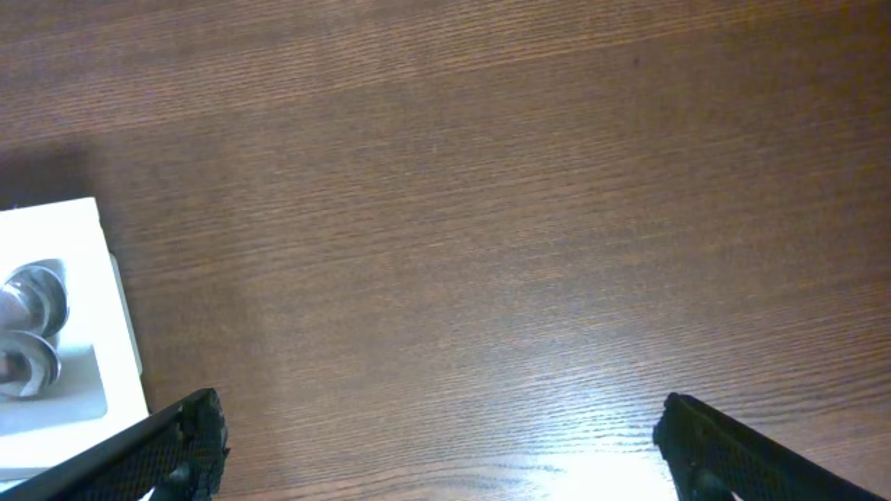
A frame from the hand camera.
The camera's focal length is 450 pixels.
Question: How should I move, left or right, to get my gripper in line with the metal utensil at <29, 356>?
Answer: left

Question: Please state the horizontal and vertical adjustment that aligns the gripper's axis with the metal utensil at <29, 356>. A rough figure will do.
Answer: 9 inches to the left, 3 inches down

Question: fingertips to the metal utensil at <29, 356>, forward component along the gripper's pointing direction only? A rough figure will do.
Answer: 5 inches

